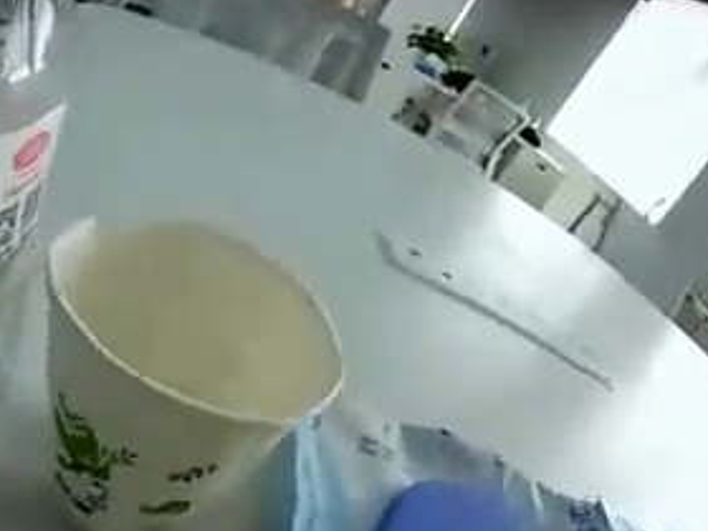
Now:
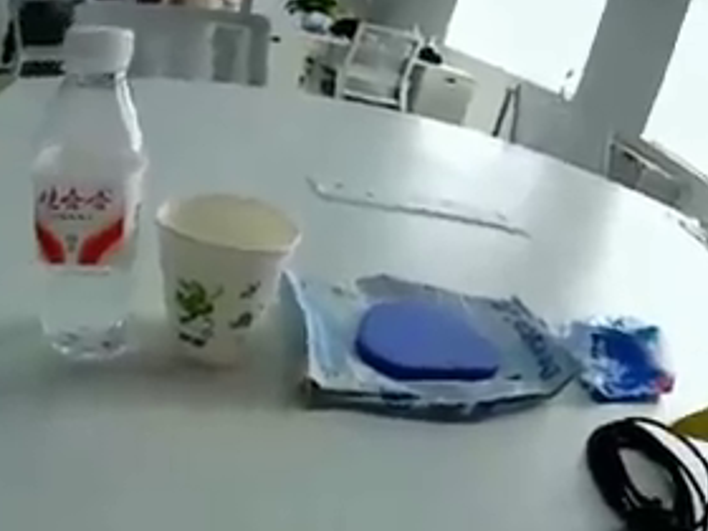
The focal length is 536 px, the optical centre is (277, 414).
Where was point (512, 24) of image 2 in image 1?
[620, 132]
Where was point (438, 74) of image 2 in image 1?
[532, 157]
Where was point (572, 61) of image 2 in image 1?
[667, 190]
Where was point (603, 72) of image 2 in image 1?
[694, 211]
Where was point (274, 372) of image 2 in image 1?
out of view
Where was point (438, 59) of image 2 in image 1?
[537, 142]
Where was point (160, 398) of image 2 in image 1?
out of view
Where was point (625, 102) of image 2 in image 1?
out of view
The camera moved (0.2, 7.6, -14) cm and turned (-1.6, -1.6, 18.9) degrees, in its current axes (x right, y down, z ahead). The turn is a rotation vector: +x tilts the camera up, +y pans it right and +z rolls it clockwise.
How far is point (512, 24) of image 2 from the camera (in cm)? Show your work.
In image 1: (620, 132)
Lens distortion: too large to triangulate
Depth by eye ≈ 281.2 cm
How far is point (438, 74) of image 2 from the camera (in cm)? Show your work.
In image 1: (532, 157)
Lens distortion: too large to triangulate
Depth by eye ≈ 281.7 cm
